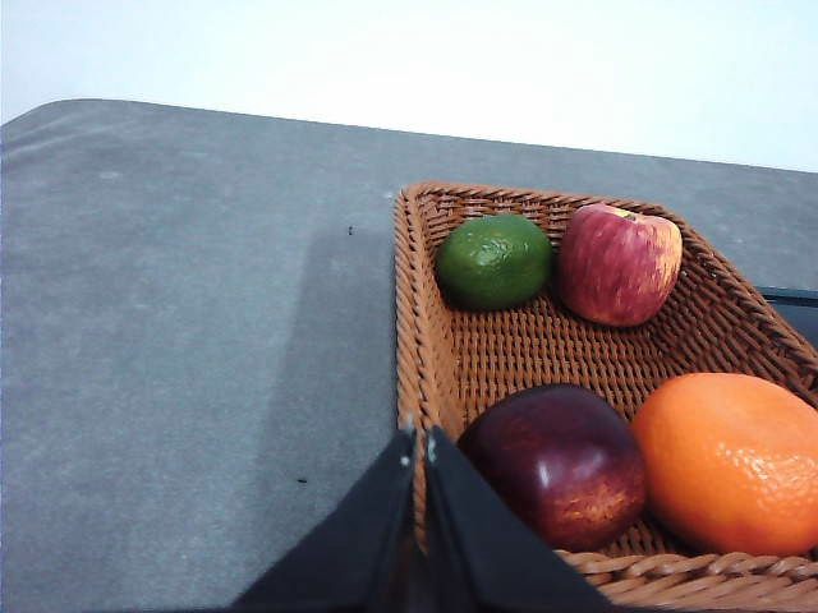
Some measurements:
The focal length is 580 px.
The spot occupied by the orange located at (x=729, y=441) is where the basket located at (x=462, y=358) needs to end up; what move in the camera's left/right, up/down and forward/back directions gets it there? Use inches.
3.5 to the right; 0.8 down; 4.5 back
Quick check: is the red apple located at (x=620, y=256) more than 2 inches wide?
Yes
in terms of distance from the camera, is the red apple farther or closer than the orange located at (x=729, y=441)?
farther
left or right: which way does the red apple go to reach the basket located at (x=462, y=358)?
left
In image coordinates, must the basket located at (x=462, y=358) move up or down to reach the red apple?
up
